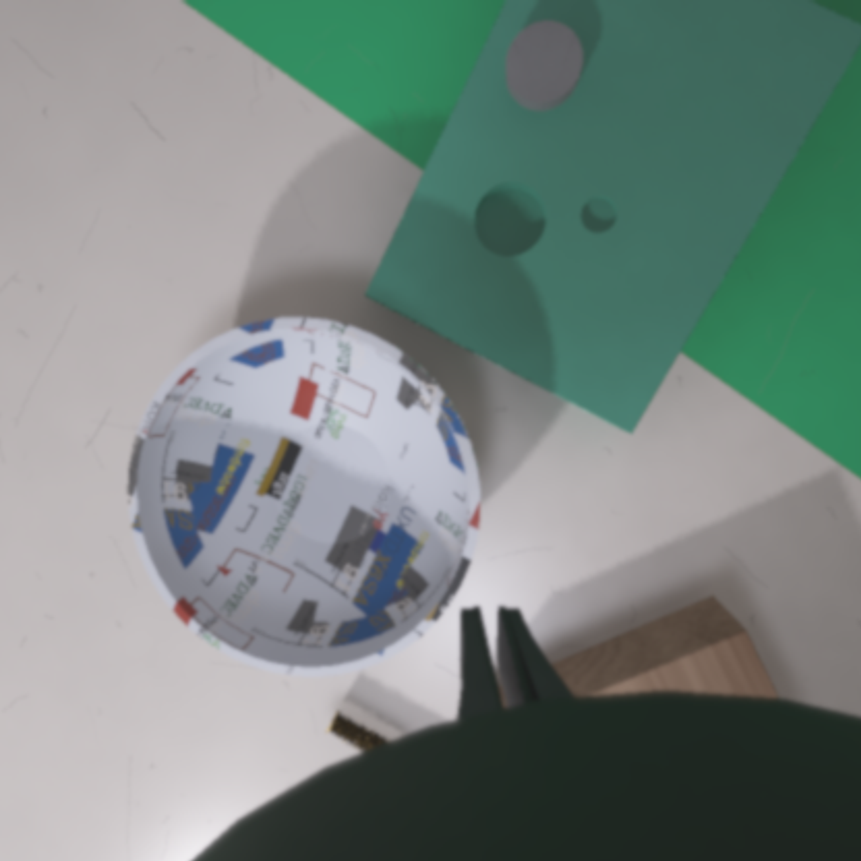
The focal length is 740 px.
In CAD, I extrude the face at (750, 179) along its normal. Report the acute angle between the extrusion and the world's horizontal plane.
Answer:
Roughly 90°
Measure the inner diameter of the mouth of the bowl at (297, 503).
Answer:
Roughly 10.4 cm
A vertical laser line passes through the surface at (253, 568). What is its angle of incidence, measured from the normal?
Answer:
Roughly 41°
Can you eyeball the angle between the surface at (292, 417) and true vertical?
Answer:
Roughly 60°
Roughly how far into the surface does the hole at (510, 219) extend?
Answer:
Roughly 0.8 cm
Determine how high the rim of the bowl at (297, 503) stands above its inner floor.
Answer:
Roughly 4.3 cm
